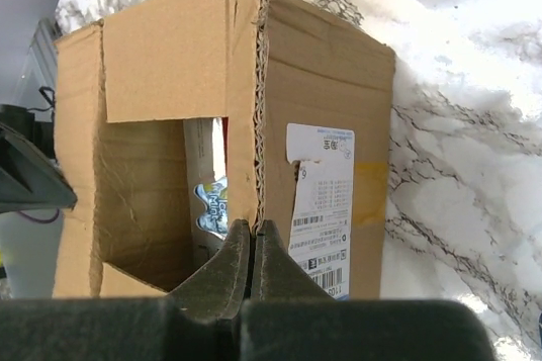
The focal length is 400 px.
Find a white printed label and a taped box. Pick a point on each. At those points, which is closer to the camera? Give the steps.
White printed label: pixel (325, 150), depth: about 23.3 cm
Taped box: pixel (226, 46), depth: about 19.9 cm
Comparison: 19.9 < 23.3
Answer: taped box
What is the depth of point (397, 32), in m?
0.321
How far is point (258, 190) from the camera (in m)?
0.144
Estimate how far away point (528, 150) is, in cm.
26.5
